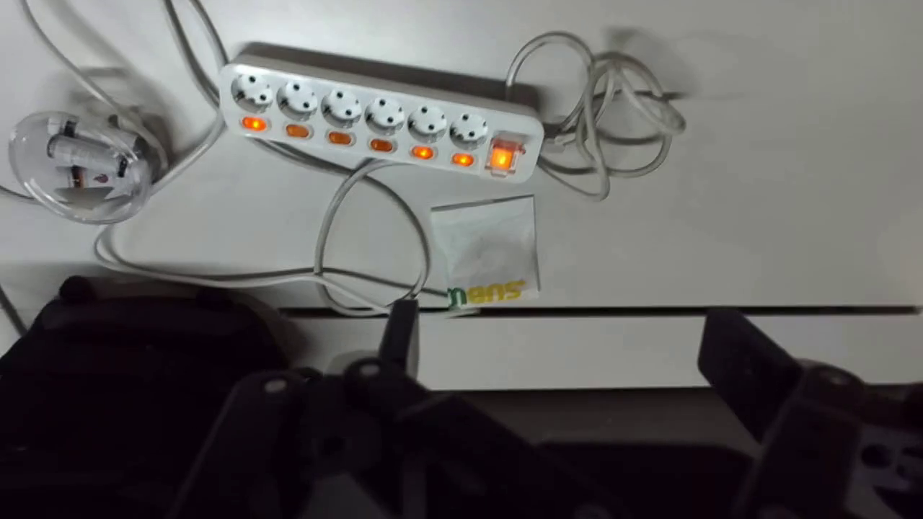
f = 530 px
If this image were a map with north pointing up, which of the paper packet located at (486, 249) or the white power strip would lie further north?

the white power strip

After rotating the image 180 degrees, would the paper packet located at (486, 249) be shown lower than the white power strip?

no

